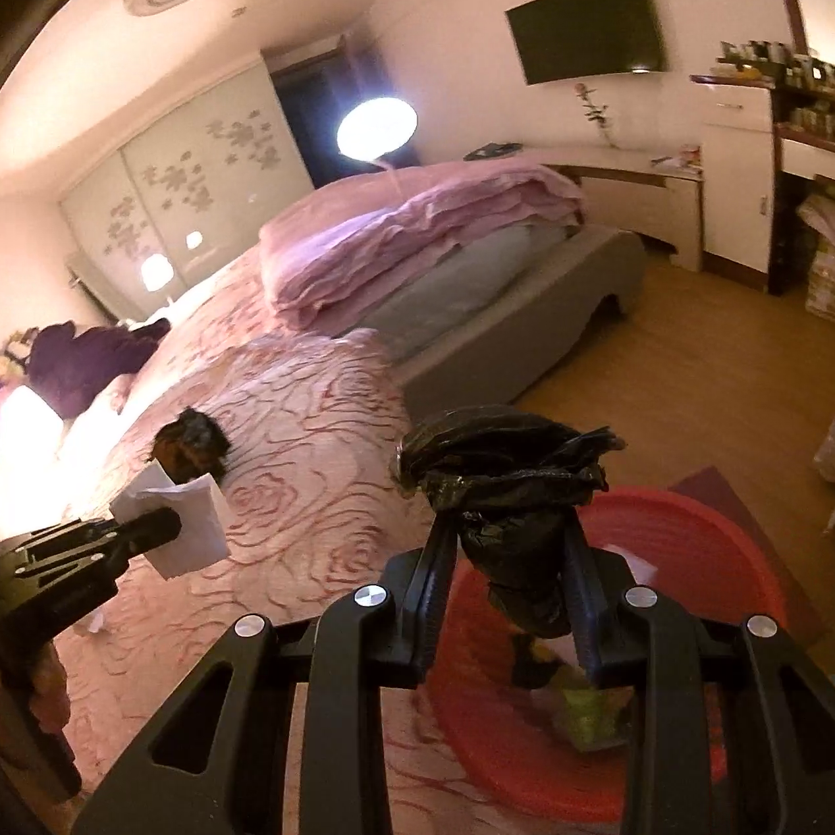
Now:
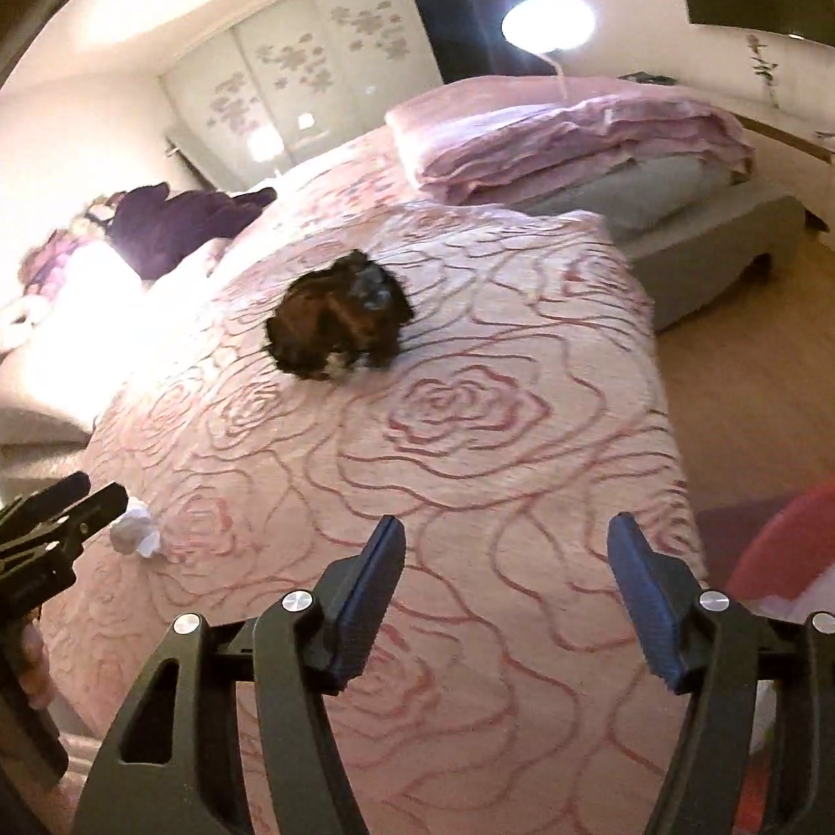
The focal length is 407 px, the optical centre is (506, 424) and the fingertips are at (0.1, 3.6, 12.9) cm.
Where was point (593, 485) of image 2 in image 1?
[314, 537]
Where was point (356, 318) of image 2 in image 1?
[195, 454]
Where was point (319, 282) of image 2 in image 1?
[171, 432]
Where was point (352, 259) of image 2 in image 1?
[185, 415]
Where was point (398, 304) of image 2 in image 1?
[218, 440]
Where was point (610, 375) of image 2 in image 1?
[333, 464]
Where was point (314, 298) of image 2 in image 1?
[170, 443]
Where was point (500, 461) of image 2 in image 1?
[271, 532]
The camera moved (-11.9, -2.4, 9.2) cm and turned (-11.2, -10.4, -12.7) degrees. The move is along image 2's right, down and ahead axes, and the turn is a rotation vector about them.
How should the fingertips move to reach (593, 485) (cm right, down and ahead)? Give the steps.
Same point in image 1: (314, 537)
Lens distortion: too large to triangulate
Depth ≈ 16.0 cm
Right of the camera = (x − centre x) × depth / focal length = (593 − 506) × 16.0 / 407 = 3.4 cm
Down from the camera = (y − centre y) × depth / focal length = (485 − 424) × 16.0 / 407 = 2.4 cm
From the fingertips = (right, down, depth) − fingertips = (3.4, 2.4, 16.0) − (0.1, 3.6, 12.9) = (3.3, -1.2, 3.1) cm
Would the fingertips close on that exact spot? no
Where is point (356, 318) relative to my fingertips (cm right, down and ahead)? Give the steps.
Same point in image 1: (195, 454)
Lens distortion: too large to triangulate
Depth ≈ 21.6 cm
Right of the camera ≈ -8.6 cm
Down from the camera ≈ -6.0 cm
From the fingertips = (right, down, depth) − fingertips = (-8.6, -6.0, 21.6) − (0.1, 3.6, 12.9) = (-8.7, -9.6, 8.7) cm
Would the fingertips close on that exact spot? no
